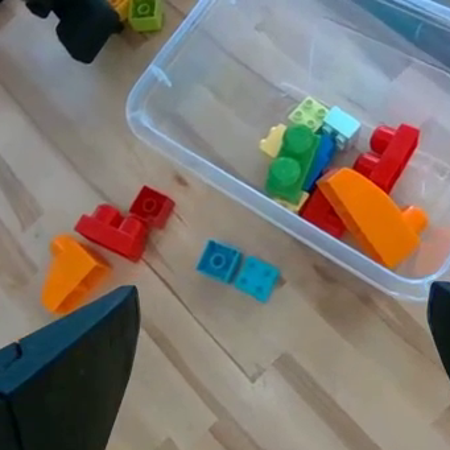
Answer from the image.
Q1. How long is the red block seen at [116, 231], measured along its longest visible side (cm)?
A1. 6.6cm.

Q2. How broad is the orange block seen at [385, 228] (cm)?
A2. 4.5cm.

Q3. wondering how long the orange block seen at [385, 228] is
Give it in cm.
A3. 9.6cm.

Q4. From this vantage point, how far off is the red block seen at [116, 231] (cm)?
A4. 41.4cm.

